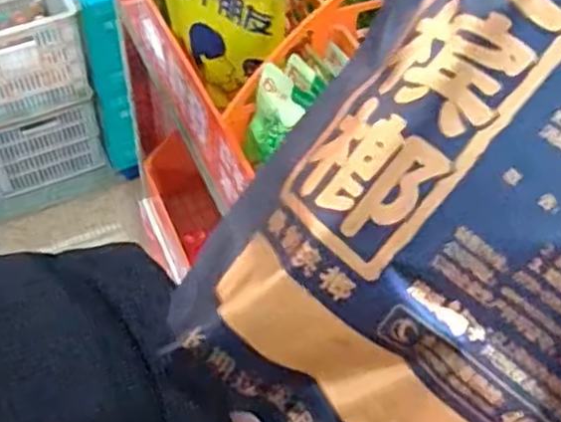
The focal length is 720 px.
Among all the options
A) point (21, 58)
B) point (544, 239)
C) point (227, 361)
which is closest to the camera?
point (544, 239)

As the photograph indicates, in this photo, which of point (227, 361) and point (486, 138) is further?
point (227, 361)

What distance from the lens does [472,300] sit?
0.514ft

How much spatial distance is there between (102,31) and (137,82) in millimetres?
352

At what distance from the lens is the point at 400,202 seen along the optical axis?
0.528ft

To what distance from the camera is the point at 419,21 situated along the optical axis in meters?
0.177

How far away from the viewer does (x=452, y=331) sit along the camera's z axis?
158 mm

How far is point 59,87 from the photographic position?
1.726 metres

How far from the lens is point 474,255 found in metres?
0.155

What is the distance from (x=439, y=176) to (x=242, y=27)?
43.0 centimetres

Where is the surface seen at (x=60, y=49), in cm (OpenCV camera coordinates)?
(-51.8, -38.0, 165.1)

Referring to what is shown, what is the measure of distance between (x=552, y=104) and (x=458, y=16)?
0.101 feet

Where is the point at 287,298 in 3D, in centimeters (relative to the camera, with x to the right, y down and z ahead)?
(0.2, 2.0, 17.2)

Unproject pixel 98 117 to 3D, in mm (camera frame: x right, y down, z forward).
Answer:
(-467, -239, 1820)

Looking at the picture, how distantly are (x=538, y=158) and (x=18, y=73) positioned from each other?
5.511 ft

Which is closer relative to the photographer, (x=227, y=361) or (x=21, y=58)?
(x=227, y=361)

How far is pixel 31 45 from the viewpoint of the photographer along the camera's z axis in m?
1.613

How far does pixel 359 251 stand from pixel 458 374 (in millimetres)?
33

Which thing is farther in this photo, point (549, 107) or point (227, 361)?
point (227, 361)

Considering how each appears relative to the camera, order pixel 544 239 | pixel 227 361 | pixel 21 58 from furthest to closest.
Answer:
pixel 21 58, pixel 227 361, pixel 544 239

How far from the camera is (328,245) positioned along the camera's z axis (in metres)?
0.166

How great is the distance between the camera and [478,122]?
158mm
